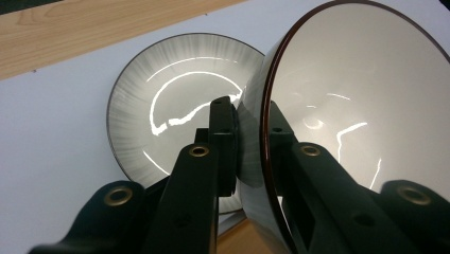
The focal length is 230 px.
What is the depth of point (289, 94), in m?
0.145
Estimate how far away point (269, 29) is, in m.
0.306
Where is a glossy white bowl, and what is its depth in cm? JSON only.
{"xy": [195, 68], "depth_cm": 24.9}
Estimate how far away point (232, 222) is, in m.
0.205
